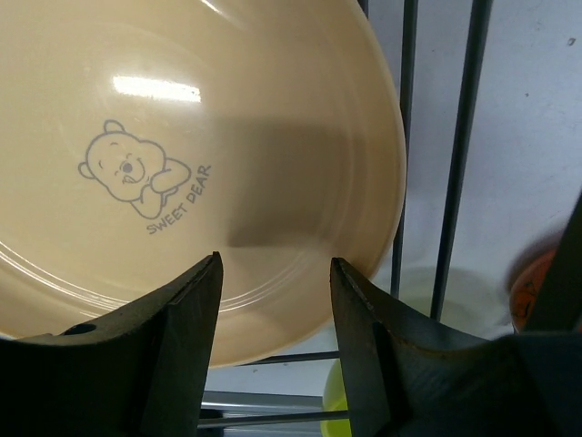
Euclidean the plate at pixel [182, 137]–the surface at [503, 77] ... 5.4 in
the plate at pixel [182, 137] range from camera ... 6.0 in
depth at the surface at [40, 356] ... 1.7 in
depth to the surface at [503, 77] ... 5.8 in
farther target (the surface at [349, 35], the surface at [53, 113]) ... the surface at [53, 113]
